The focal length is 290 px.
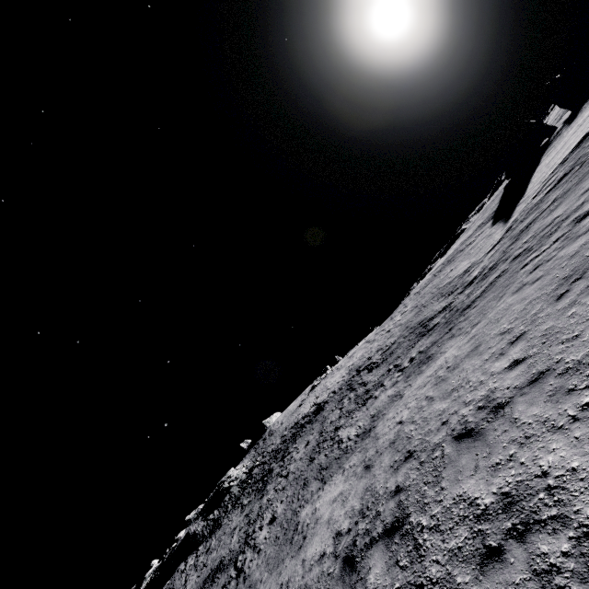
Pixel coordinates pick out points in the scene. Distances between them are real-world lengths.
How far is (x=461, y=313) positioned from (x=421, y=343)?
417cm

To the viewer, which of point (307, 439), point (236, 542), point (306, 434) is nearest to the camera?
point (236, 542)

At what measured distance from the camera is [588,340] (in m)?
4.91

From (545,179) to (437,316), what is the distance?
1148cm

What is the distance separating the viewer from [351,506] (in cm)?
953

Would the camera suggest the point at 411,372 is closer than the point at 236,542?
Yes

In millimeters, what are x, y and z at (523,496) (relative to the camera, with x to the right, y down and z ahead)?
(2970, 2623, 3824)

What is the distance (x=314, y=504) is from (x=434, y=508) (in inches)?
432

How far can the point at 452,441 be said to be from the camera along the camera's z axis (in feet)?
21.4

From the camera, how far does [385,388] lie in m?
18.3

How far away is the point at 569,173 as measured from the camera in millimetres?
14336

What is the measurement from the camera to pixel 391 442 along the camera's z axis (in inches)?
402

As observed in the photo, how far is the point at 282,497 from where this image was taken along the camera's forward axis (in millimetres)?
20844

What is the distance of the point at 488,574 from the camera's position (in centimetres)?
350

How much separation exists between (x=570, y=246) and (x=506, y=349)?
148 inches

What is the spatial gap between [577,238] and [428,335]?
10.8 metres

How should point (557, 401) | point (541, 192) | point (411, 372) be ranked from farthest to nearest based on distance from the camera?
point (541, 192) → point (411, 372) → point (557, 401)

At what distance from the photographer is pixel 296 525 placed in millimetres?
14469

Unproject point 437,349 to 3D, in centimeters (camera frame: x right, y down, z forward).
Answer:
(681, 261, 1402)

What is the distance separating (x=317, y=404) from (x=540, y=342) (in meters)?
36.5

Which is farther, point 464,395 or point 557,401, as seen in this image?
point 464,395

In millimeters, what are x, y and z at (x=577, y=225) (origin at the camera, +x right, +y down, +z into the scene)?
(8528, -2066, 8875)

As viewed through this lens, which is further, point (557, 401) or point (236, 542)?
point (236, 542)
